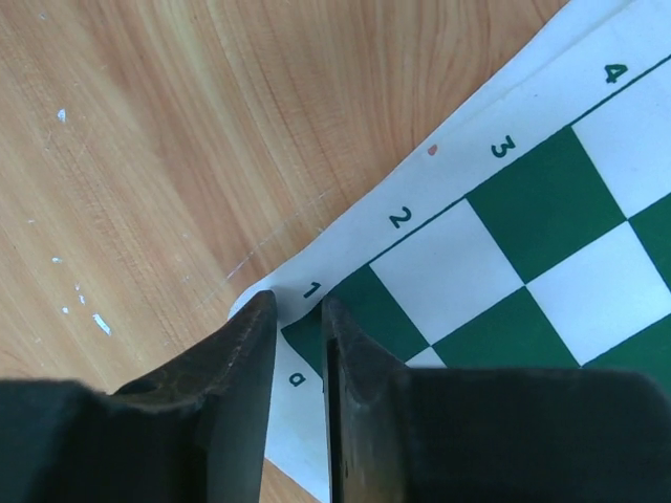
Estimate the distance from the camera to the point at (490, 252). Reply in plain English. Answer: Looks like 14.9 cm.
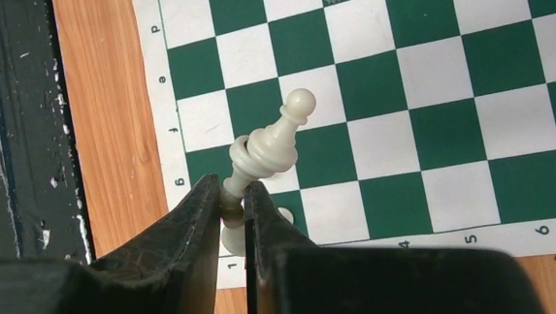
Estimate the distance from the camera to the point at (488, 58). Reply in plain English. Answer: Looks like 24.4 cm.
